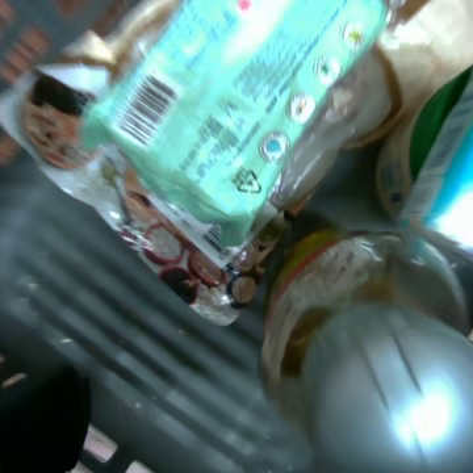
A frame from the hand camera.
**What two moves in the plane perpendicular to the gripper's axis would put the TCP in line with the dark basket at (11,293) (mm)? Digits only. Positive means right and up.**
[-143, -51]

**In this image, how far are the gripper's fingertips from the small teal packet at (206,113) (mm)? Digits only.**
110

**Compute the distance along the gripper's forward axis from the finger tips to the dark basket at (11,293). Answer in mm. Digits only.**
115

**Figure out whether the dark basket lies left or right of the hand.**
left

